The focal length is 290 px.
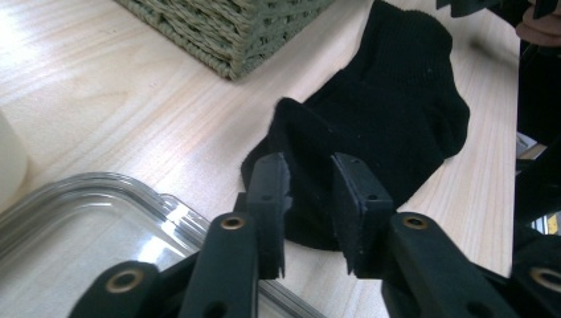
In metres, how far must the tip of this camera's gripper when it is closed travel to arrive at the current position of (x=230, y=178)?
0.05

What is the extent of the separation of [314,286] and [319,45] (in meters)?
0.17

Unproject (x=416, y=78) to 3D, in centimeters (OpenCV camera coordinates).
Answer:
(10.9, -6.5, 23.0)

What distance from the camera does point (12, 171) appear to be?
0.10 metres

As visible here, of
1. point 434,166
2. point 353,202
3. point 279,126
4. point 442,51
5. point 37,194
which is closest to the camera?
point 353,202

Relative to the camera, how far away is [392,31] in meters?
0.25

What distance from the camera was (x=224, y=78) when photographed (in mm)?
175

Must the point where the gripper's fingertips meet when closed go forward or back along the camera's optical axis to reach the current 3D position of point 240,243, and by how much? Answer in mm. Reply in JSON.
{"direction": "back", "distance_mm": 50}

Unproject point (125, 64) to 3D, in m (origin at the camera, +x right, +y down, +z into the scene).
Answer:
(-0.087, -0.053, 0.158)

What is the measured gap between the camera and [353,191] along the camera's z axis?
0.264 feet

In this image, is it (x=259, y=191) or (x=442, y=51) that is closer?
(x=259, y=191)

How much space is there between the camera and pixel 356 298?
0.13 m

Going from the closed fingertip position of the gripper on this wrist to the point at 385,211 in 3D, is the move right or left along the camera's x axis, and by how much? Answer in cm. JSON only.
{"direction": "right", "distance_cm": 1.7}

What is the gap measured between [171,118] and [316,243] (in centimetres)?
9.7

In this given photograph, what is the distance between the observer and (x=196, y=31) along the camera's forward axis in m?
0.16

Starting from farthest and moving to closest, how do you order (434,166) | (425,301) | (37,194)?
(434,166) > (37,194) > (425,301)

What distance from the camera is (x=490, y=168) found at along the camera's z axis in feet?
0.70

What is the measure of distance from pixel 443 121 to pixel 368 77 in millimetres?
64

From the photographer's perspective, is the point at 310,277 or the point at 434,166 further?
the point at 434,166

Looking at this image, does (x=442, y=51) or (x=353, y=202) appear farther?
(x=442, y=51)

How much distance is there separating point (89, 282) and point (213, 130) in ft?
0.28

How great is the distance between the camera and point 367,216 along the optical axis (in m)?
0.07

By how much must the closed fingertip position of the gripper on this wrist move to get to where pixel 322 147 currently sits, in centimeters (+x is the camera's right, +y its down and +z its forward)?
(1.3, -1.4, 4.4)

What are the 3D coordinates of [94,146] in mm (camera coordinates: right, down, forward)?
(-86, -6, 131)

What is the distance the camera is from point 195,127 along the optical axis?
0.500ft

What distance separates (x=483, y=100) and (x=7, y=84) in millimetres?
340

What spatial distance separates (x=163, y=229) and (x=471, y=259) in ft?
0.56
